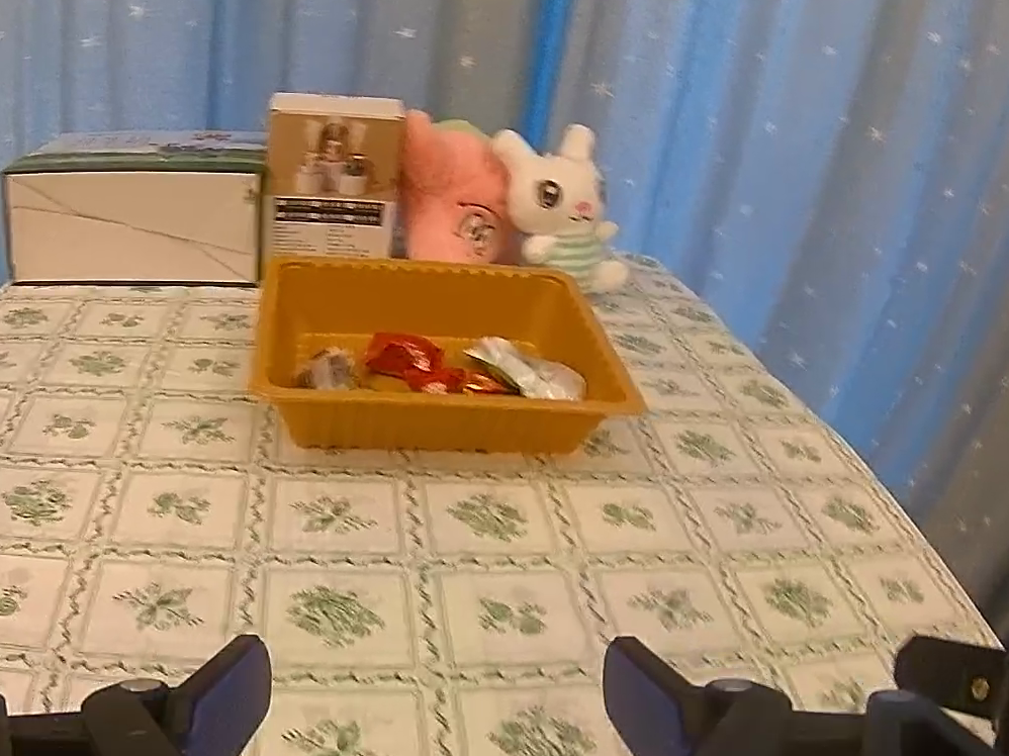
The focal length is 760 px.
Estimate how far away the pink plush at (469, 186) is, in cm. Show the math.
Actual size ≈ 11.0 cm
Edges: (402, 186), (508, 186)
Apparent size = 508 - 402 = 106 px
Depth = focal length * actual size / apparent size = 760 * 11.0 / 106 = 78.9 cm
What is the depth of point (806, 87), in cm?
85.9
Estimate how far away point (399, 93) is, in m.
0.922
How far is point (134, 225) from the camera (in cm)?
68.4
